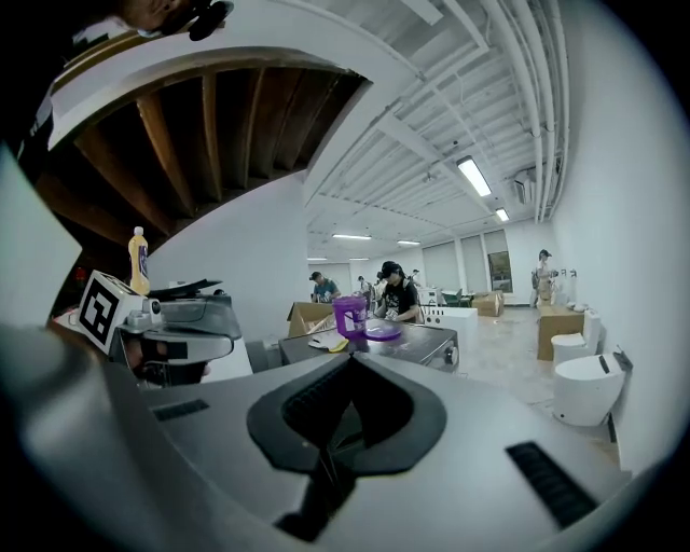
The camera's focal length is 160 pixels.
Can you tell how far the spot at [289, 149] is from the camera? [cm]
about 128.6 cm
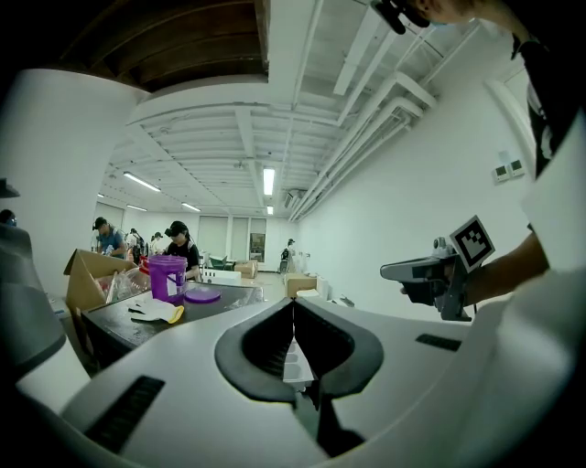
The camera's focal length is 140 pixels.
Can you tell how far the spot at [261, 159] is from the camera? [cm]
about 207.0 cm
